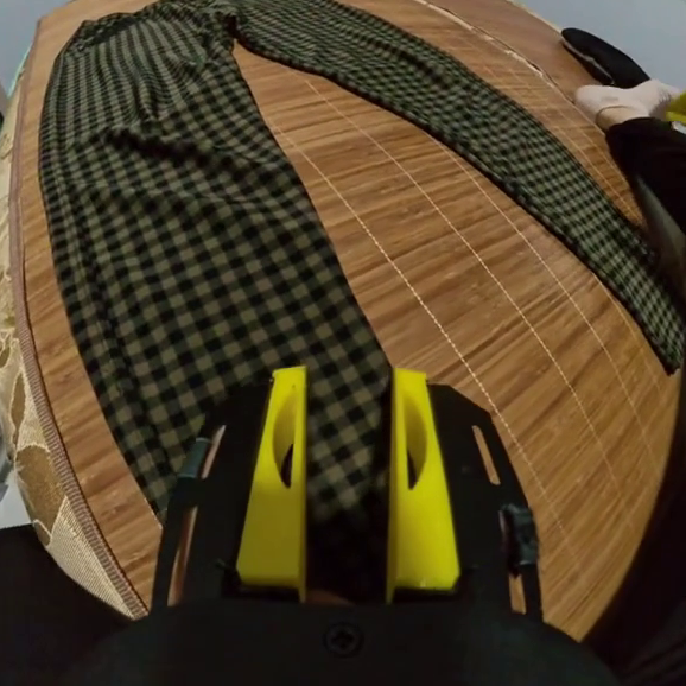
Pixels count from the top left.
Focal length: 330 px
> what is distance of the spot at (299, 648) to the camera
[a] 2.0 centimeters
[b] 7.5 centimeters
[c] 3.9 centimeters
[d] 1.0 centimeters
c
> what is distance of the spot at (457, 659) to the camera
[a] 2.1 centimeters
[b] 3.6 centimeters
b
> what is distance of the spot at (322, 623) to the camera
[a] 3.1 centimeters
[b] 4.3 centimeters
b
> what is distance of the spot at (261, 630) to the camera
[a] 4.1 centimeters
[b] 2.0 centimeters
a
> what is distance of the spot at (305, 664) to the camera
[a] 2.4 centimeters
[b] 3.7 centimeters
b
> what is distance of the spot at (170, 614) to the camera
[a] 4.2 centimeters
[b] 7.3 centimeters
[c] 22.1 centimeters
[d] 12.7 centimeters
a
